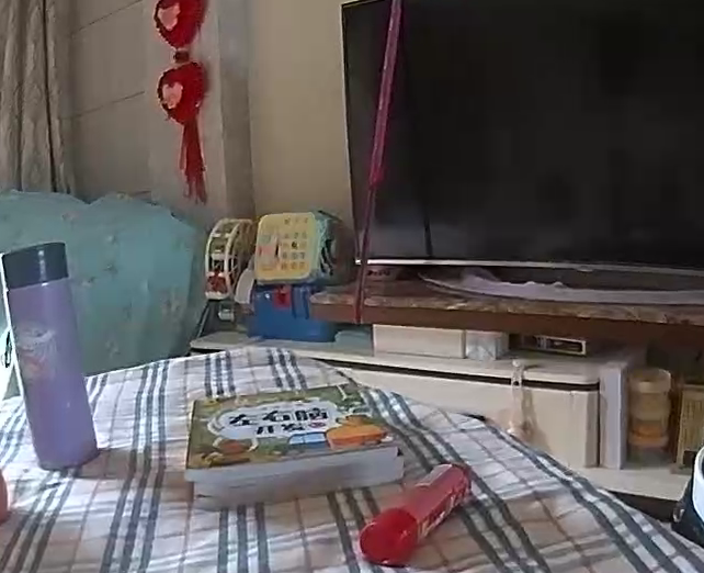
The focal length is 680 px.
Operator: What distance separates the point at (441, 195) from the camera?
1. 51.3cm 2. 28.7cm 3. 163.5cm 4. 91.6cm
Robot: 3
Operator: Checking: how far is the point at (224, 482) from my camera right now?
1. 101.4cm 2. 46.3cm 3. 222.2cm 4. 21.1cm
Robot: 2
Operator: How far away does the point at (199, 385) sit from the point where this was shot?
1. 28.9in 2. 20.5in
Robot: 1
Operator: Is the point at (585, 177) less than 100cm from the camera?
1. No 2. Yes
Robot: 1
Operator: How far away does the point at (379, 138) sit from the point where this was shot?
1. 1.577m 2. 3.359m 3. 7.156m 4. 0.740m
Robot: 1
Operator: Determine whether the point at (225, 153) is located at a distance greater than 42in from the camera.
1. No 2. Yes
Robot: 2
